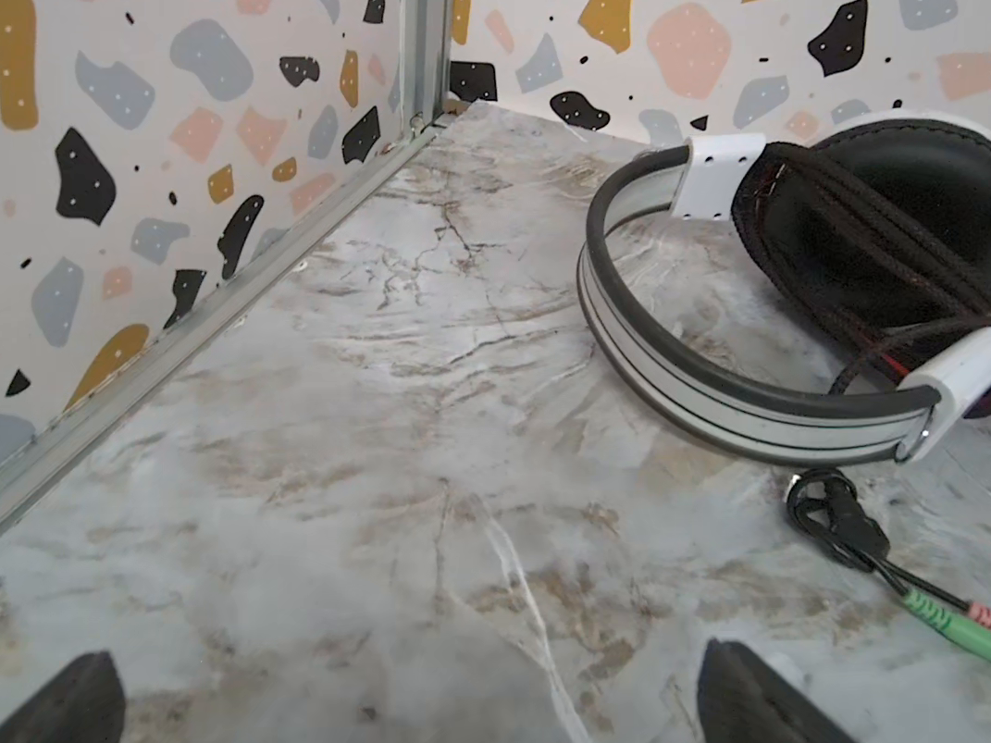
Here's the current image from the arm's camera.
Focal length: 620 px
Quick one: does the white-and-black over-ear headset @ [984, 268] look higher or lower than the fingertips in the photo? higher
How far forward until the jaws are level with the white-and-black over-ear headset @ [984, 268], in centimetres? 16.0
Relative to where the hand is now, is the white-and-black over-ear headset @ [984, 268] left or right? right
